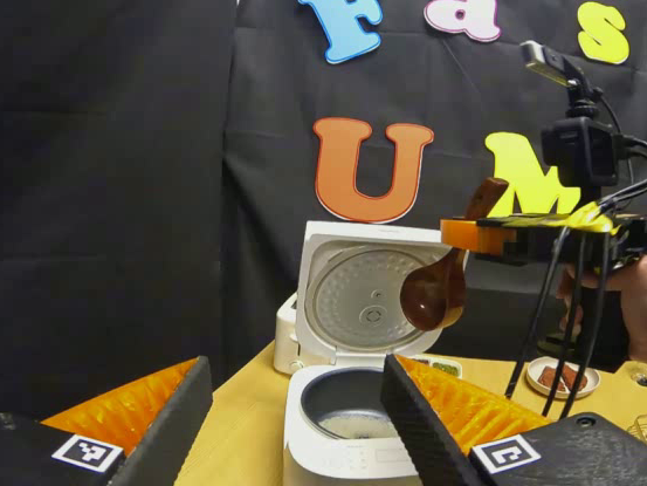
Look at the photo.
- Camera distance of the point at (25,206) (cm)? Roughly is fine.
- 56 centimeters.
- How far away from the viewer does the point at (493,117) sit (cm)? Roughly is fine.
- 85 centimeters.
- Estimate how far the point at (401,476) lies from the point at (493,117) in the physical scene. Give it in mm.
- 914 millimeters.
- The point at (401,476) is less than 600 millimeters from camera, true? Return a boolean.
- True
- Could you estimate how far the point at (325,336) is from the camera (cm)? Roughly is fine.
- 53 centimeters.
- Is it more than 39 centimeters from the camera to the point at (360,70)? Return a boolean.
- True
